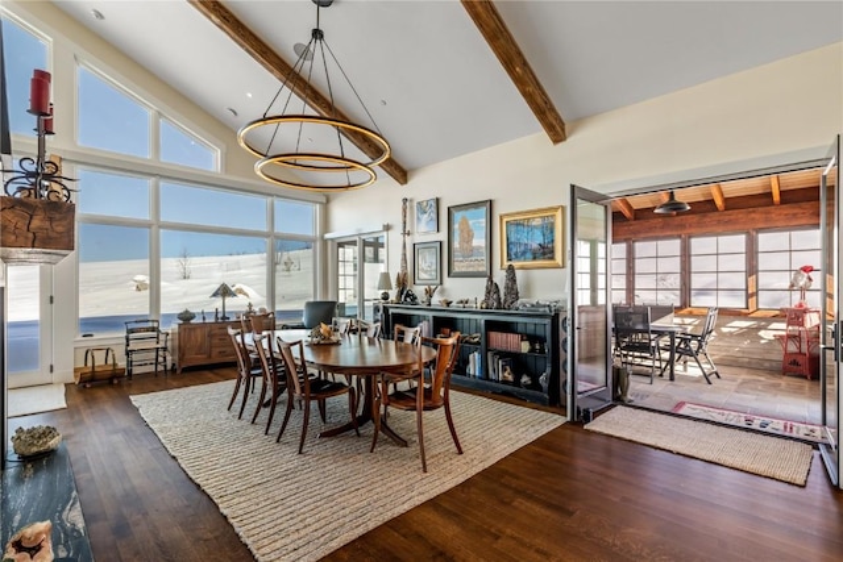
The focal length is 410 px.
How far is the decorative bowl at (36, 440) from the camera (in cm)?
202.1
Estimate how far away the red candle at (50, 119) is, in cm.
175.1
